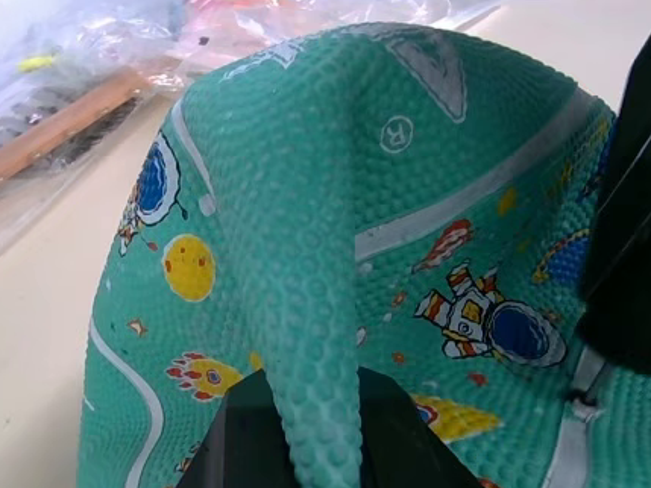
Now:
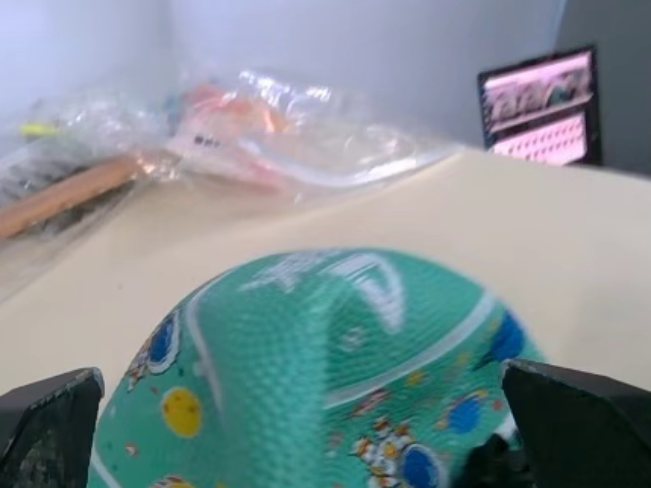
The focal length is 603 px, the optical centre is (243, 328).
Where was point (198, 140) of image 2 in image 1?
[203, 40]
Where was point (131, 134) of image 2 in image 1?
[129, 45]
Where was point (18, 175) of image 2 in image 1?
[23, 112]
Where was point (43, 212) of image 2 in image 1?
[45, 144]
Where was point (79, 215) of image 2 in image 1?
[87, 144]
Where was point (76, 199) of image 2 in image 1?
[79, 125]
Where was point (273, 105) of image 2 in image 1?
out of view
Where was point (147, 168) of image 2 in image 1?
[151, 79]
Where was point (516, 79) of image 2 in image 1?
out of view
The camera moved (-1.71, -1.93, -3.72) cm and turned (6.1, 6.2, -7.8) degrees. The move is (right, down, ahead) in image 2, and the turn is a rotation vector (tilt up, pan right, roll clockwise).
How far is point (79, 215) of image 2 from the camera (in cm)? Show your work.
Same point in image 1: (87, 144)
Lens distortion: small
Corrected for the turn = (87, 144) rotated by (-6.1, -6.2, 7.8) degrees = (43, 184)
Parallax in x = 43 - 79 = -36 px
Pixels from centre = 43 - 243 = -200 px
Depth = (focal length × move right - pixels from centre × move ahead) / parallax = (603 × (-1.71) - (-200) × (-3.72)) / (-36) = (-1031.13 - 744) / (-36) = -1775.13 / (-36) = 49.3 cm
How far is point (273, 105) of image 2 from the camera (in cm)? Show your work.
Same point in image 1: out of view, so can't triangulate
Depth ≈ 59.4 cm
